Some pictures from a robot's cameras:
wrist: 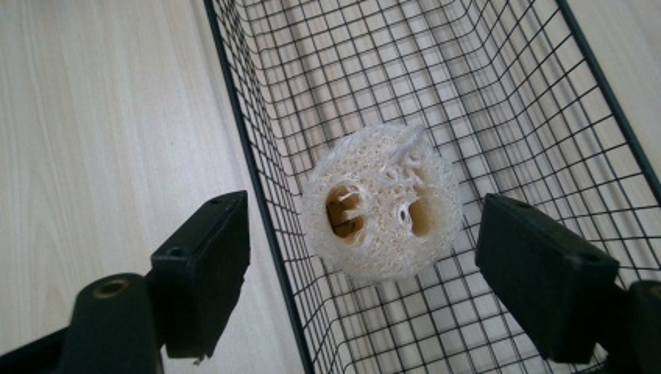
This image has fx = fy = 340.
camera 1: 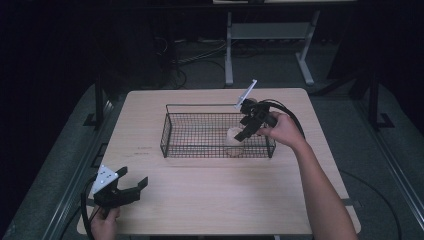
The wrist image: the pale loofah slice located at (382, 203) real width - 61 millimetres.
